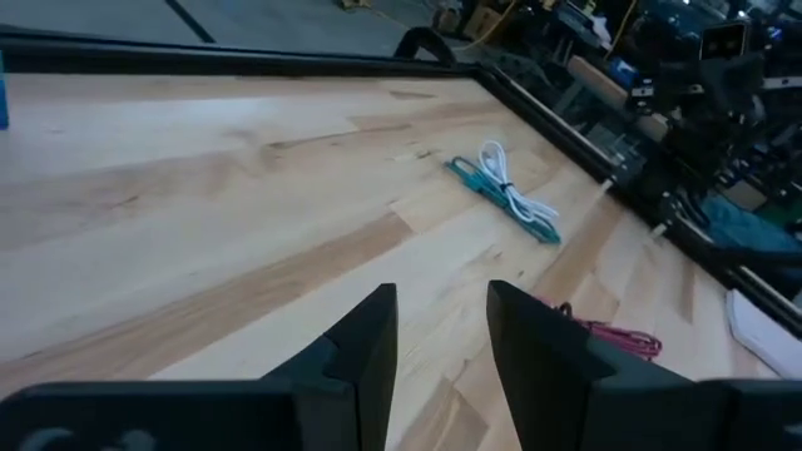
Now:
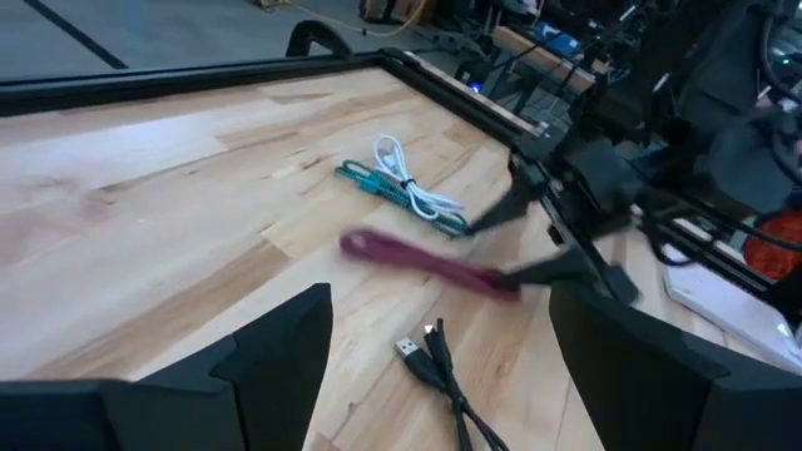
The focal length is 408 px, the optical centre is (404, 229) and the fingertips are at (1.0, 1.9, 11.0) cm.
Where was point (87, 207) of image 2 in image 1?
[262, 157]
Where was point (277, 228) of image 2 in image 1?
[401, 204]
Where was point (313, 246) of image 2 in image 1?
[429, 224]
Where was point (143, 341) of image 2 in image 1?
[312, 271]
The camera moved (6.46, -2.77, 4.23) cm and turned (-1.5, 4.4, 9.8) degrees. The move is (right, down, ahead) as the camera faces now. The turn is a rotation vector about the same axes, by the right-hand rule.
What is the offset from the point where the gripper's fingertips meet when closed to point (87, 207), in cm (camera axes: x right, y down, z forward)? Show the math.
Match in image 1: (262, 157)
Lens distortion: small
With the camera's turn undone = (262, 157) rotated by (1.5, -4.4, -9.8) degrees = (214, 172)
Shift in x = 214 - 87 = 127 px
Pixels from centre = 214 - 404 = -190 px
Depth = (focal length * move right - pixels from centre * move ahead) / shift = (408 * 6.46 - (-190) * 4.23) / 127 = (2635.68 - (-803.7)) / 127 = 3439.38 / 127 = 27.1 cm
Right of the camera: about -21.5 cm
Down from the camera: about -1.5 cm
Offset = (right, down, depth) - fingertips = (-21.5, -1.5, 27.1) - (1.0, 1.9, 11.0) = (-22.5, -3.4, 16.1) cm
Is that point where the fingertips would close? no
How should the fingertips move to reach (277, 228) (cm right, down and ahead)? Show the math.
Match in image 1: (401, 204)
Lens distortion: small
With the camera's turn undone = (401, 204) rotated by (1.5, -4.4, -9.8) degrees = (365, 197)
Shift in x = 365 - 277 = 88 px
Pixels from centre = 365 - 404 = -39 px
Depth = (focal length * move right - pixels from centre * move ahead) / shift = (408 * 6.46 - (-39) * 4.23) / 88 = (2635.68 - (-164.97)) / 88 = 2800.65 / 88 = 31.8 cm
Right of the camera = (x - centre x) * depth / focal length = (277 - 404) * 31.8 / 408 = -9.9 cm
Down from the camera = (y - centre y) * depth / focal length = (228 - 229) * 31.8 / 408 = -0.1 cm
Offset = (right, down, depth) - fingertips = (-9.9, -0.1, 31.8) - (1.0, 1.9, 11.0) = (-10.9, -2.0, 20.8) cm
Is that point where the fingertips would close? no
